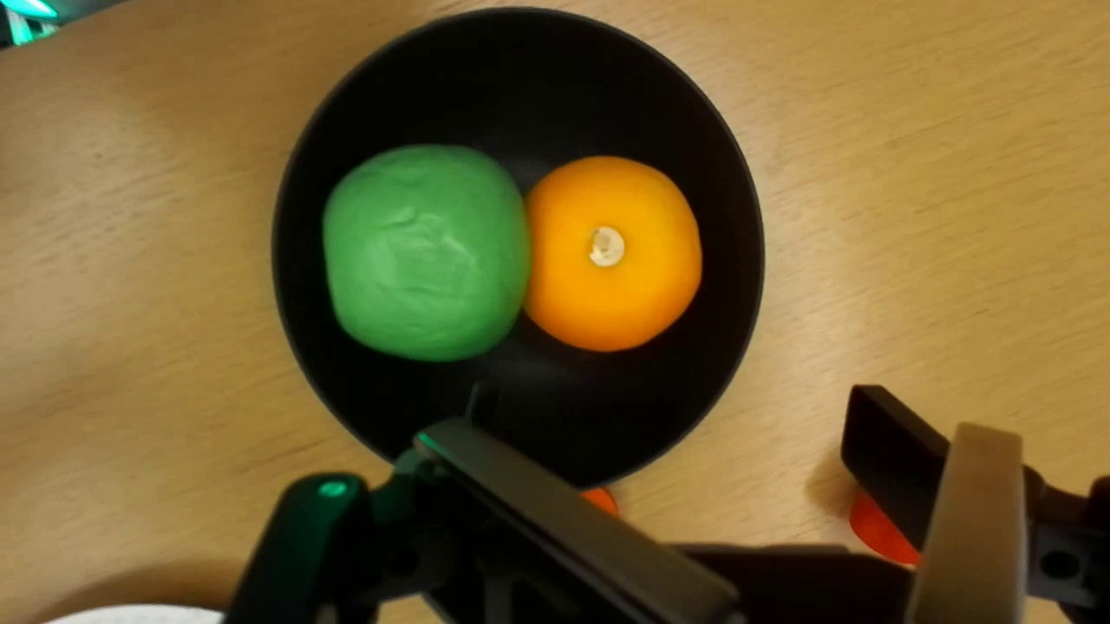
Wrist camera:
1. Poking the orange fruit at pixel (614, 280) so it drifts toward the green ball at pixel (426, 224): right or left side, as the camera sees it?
right
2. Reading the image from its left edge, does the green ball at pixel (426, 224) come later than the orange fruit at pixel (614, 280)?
no
